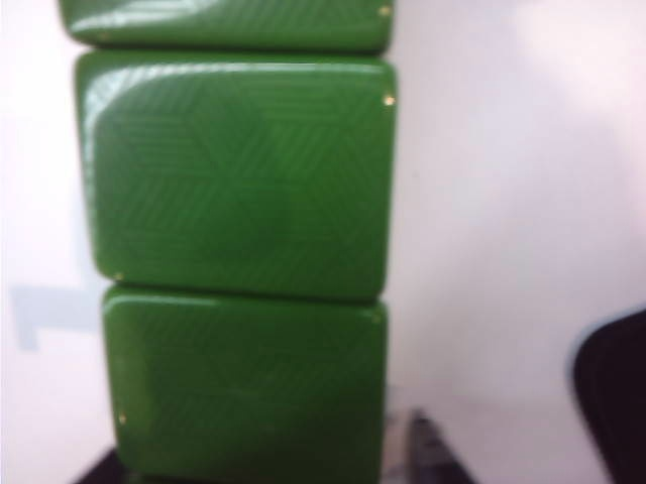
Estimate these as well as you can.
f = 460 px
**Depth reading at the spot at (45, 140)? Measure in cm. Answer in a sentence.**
I'd estimate 10.9 centimetres.

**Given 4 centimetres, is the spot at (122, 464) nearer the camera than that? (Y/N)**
N

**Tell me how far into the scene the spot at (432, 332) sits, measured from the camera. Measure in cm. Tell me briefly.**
Depth: 11.0 centimetres.

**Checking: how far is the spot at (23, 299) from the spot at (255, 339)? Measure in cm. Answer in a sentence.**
I get 8.8 centimetres.

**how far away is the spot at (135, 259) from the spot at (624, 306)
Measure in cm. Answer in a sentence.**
That's roughly 10.2 centimetres.

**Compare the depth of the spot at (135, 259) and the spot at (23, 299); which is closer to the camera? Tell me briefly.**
Looks like the spot at (135, 259).

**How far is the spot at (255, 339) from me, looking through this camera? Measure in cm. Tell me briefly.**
Somewhere near 6.5 centimetres.

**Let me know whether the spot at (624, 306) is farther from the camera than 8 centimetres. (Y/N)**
Y

